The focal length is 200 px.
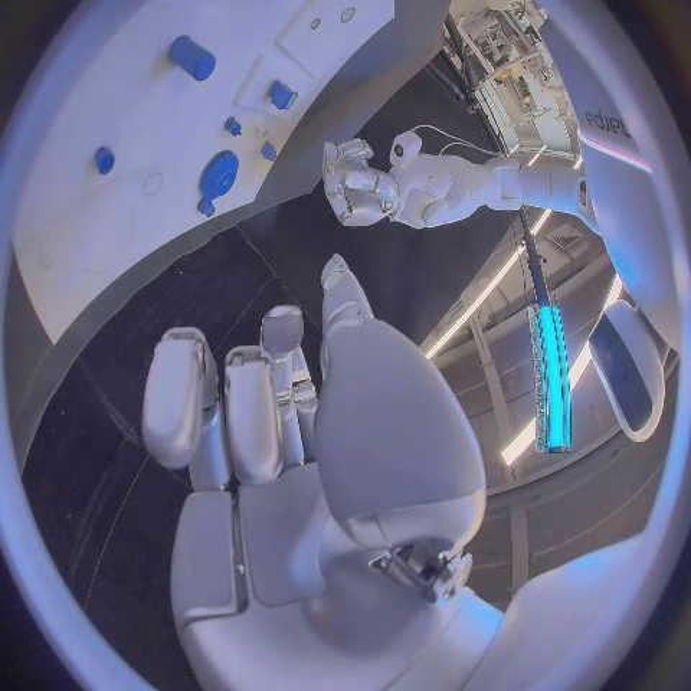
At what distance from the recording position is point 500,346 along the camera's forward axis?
2.294 meters

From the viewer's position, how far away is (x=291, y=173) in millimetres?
412

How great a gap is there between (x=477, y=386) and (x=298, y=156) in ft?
9.527

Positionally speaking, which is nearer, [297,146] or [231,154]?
[231,154]

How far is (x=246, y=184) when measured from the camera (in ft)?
0.928

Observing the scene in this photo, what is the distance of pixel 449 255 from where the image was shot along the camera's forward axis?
110.3 cm

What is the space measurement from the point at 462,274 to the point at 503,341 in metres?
1.961

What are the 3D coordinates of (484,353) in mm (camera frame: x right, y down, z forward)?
(1867, 83, 2082)

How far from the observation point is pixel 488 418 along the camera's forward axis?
6.944 feet

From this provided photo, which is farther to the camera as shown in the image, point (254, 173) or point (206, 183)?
point (254, 173)

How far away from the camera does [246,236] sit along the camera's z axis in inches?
29.08

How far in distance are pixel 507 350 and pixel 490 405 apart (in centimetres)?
70.7

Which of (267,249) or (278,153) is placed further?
(267,249)

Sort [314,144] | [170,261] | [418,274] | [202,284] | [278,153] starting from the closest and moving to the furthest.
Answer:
1. [170,261]
2. [278,153]
3. [314,144]
4. [202,284]
5. [418,274]

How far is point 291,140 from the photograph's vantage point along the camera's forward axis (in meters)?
0.284

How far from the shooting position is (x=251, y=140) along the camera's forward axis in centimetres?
19.8

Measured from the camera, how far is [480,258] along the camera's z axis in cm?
115.8

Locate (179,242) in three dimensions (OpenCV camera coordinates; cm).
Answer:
(-24.0, -12.4, 21.7)

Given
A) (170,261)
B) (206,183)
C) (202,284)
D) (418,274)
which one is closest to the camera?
(206,183)

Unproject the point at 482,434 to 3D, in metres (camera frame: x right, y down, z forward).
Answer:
(1.929, 0.953, 2.077)

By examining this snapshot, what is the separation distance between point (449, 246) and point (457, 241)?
0.237 ft

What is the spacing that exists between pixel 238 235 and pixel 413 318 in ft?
3.568

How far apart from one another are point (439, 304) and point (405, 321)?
11.13 inches
